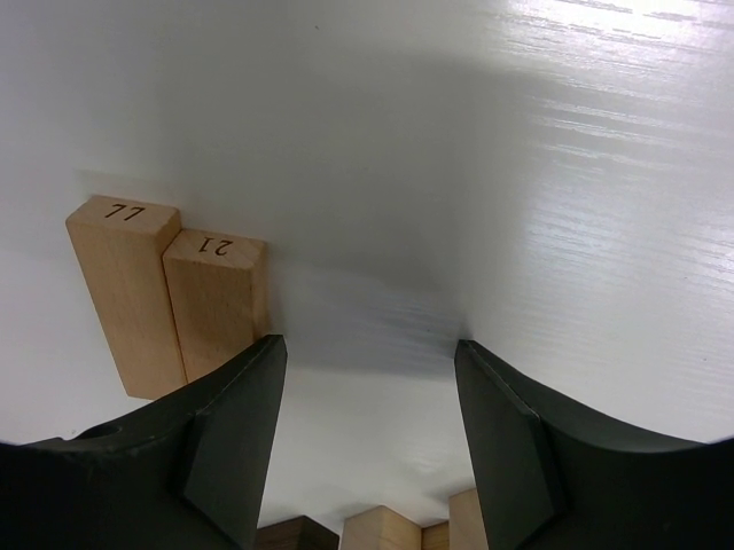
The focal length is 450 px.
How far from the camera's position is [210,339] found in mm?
138

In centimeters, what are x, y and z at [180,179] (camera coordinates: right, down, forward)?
(-5.2, -2.7, 12.1)

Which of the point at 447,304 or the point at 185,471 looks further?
the point at 447,304

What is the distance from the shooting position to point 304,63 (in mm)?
100

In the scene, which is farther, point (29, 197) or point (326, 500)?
point (326, 500)

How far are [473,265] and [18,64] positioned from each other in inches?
4.88

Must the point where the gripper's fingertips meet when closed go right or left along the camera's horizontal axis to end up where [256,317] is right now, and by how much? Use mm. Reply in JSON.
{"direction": "left", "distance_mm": 33}

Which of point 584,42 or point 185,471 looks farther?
point 584,42

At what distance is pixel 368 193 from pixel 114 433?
0.257 ft

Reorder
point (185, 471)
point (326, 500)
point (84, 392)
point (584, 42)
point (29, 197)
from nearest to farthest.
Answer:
point (185, 471) < point (584, 42) < point (29, 197) < point (84, 392) < point (326, 500)

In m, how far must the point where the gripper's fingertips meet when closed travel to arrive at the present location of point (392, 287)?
0.024

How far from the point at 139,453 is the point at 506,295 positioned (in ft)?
0.349

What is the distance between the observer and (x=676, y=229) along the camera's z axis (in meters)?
0.117

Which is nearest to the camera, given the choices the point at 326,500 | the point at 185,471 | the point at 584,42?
the point at 185,471

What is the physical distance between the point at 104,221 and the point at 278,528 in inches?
7.82

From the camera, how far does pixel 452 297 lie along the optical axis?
13.8 centimetres

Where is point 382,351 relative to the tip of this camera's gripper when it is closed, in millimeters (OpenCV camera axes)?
(5, 3, 7)

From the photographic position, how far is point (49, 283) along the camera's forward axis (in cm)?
14.9

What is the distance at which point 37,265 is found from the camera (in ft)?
0.474

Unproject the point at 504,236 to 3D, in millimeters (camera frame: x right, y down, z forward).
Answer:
(35, -12, 123)

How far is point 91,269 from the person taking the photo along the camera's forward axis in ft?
0.408

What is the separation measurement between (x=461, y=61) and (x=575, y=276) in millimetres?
69

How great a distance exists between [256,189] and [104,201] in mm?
43

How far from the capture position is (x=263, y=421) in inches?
4.55

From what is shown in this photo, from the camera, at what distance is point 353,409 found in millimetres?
177

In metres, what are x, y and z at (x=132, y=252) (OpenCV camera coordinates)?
(-0.065, -0.008, 0.120)

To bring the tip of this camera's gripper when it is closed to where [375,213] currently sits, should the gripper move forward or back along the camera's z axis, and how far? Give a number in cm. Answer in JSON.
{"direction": "back", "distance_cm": 2.7}
